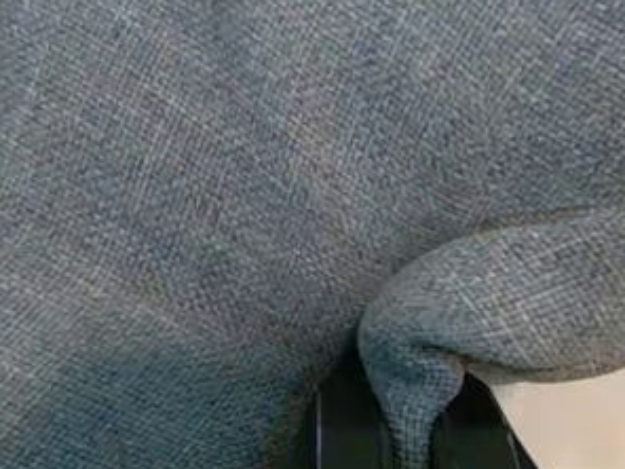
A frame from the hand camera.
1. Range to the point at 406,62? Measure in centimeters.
9.5 cm
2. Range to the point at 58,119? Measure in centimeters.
10.3 cm
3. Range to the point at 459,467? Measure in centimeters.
7.7 cm
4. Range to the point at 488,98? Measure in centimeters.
9.1 cm
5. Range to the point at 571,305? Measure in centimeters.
8.3 cm
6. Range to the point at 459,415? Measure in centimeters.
8.2 cm
